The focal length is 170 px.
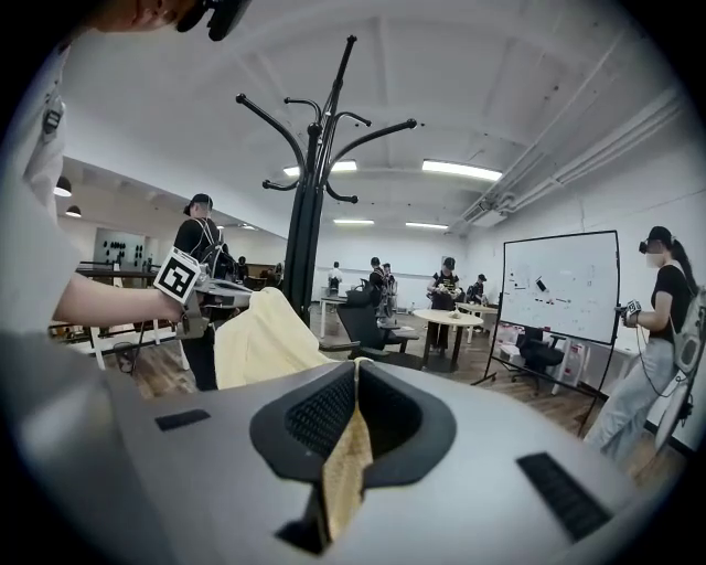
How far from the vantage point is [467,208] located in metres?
3.972

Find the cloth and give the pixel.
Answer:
[344,457]

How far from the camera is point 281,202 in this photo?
4.096 metres

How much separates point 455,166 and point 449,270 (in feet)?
5.360

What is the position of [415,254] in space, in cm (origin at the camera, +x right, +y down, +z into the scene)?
(192.0, -92.7, 548.5)

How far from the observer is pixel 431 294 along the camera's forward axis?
276.7 cm

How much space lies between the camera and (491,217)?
10.592 ft

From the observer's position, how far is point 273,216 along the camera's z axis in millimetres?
3934

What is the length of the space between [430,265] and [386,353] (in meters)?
4.991

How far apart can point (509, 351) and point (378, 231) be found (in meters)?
4.882

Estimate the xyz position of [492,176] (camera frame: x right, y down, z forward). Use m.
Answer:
(1.964, -1.553, 1.823)

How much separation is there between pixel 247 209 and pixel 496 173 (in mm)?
4623

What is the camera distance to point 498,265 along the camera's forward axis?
11.580 feet

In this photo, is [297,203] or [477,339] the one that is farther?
[477,339]

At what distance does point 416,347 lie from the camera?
283.4cm

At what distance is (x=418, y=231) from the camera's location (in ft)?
17.805

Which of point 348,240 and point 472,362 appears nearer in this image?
point 472,362

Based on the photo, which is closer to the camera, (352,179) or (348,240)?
(352,179)
